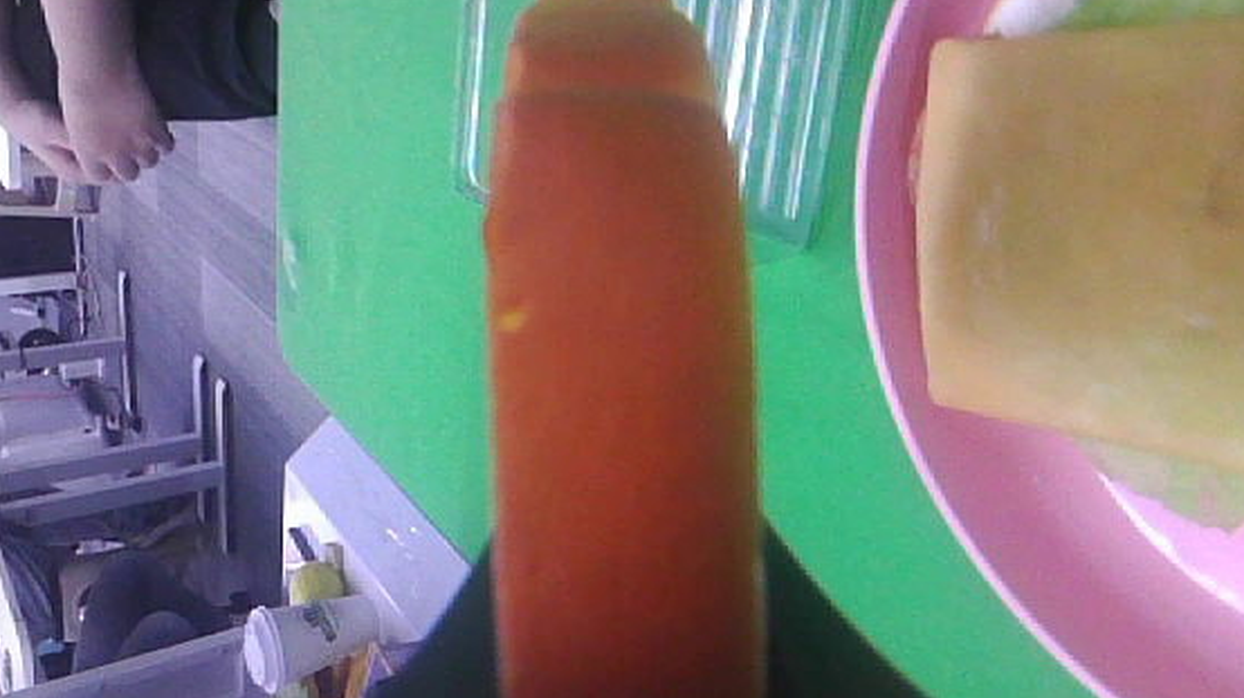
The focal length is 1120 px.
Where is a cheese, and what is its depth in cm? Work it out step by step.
Position in the image: (1123, 234)
Opposite edges: (1120, 30), (1120, 441)
Apparent span = 441 - 30 = 411 px
Actual span ≈ 7.9 cm
Distance from the camera = focal length · actual span / apparent span = 1120 · 7.9 / 411 = 21.5 cm
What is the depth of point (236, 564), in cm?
299.3
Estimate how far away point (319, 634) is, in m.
1.155
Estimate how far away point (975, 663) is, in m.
0.291
